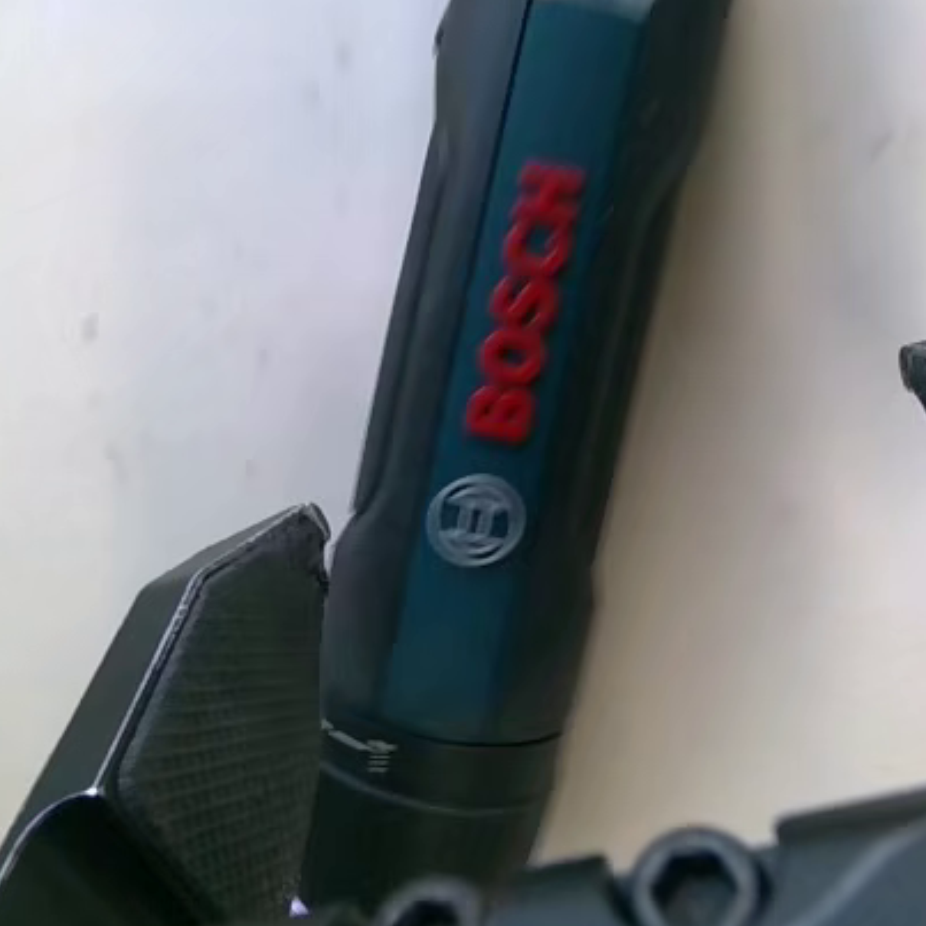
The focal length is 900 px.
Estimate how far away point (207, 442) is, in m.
0.139
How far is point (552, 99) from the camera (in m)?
0.100
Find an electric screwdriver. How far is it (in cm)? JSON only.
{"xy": [582, 21], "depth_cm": 9.9}
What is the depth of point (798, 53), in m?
0.125
